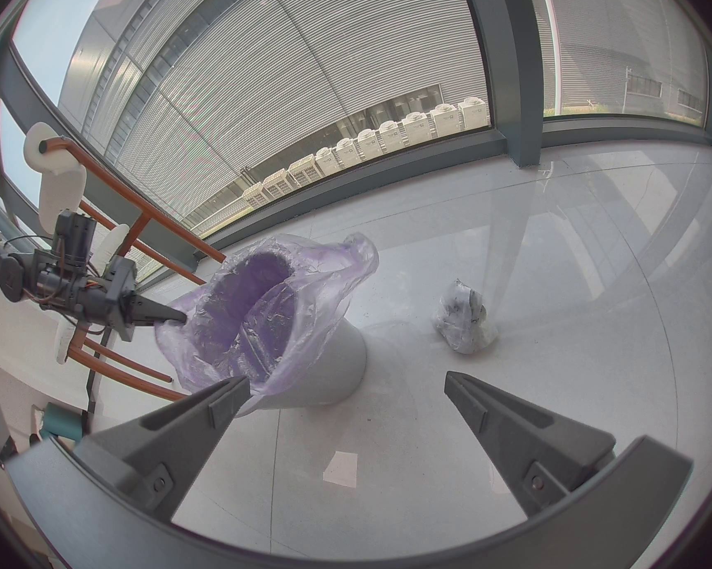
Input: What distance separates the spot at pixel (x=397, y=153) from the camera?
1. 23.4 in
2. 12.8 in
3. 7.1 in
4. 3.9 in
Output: 1
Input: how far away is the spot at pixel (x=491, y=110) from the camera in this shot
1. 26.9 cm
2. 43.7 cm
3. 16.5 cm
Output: 2
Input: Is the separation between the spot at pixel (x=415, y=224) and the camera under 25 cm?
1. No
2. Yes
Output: 1
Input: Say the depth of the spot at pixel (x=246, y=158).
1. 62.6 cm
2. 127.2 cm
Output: 1
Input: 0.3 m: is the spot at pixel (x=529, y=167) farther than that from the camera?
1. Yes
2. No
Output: 1
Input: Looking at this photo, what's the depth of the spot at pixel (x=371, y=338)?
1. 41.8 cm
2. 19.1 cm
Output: 1
